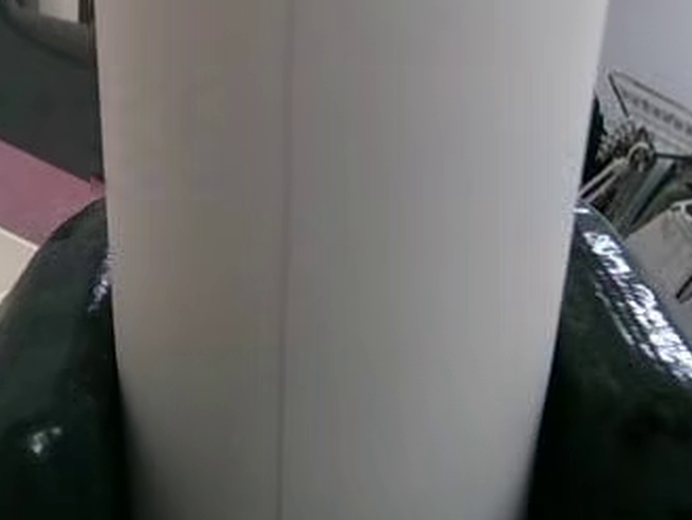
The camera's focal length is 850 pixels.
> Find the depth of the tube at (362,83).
It's 55 millimetres away.
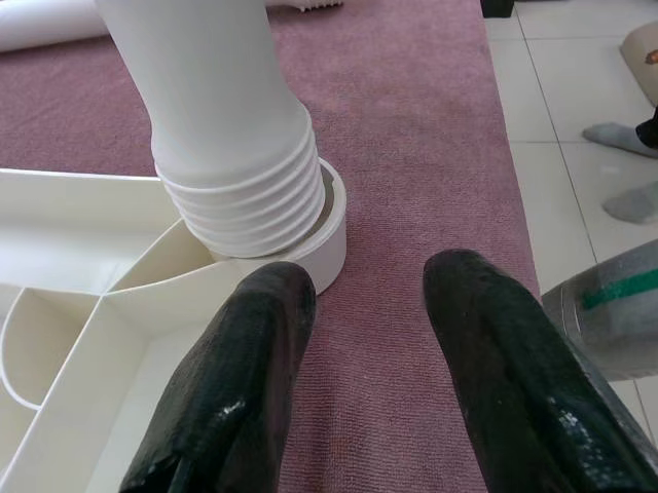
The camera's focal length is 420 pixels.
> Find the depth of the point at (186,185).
It's 119 millimetres away.
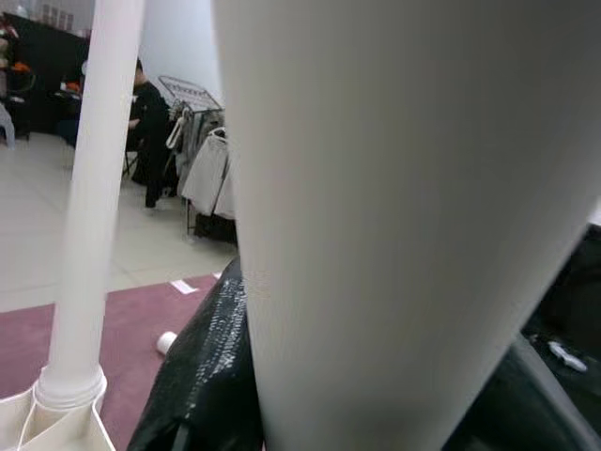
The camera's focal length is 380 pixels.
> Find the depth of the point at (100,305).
It's 377 millimetres away.
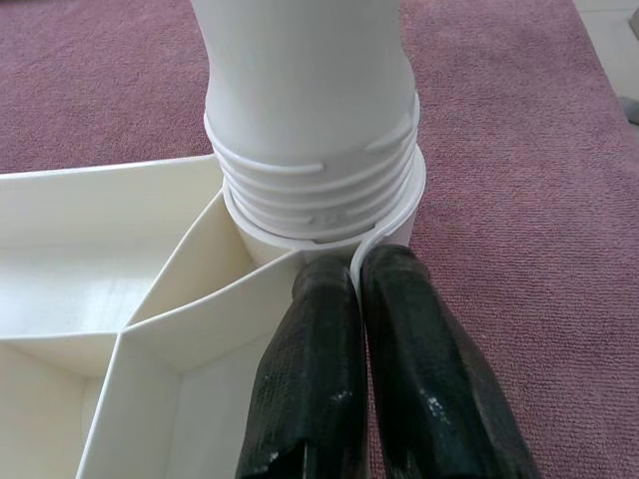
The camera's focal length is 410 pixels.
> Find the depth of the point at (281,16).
It's 66 millimetres away.
